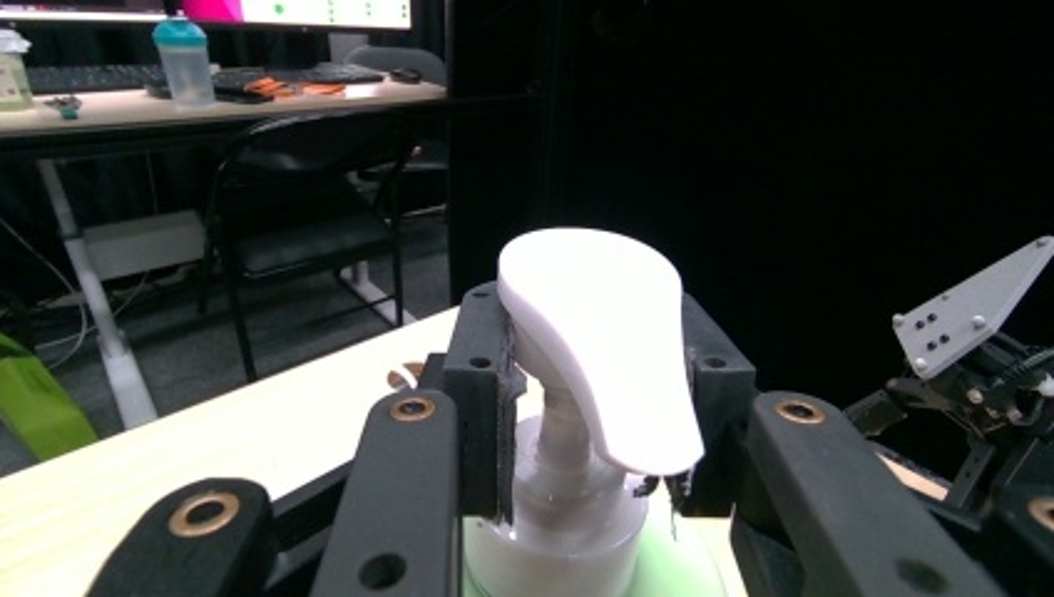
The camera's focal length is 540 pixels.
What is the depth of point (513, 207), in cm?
155.1
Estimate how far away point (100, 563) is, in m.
0.35
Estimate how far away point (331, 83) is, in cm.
134.5
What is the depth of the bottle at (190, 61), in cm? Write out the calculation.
True span ≈ 8.2 cm
Edges: (166, 69), (208, 56)
Span in pixels = √((208 − 166)² + (69 − 56)²) = 44 px
Depth = focal length × true span ÷ span in pixels = 540 × 8.2 ÷ 44 = 100.6 cm
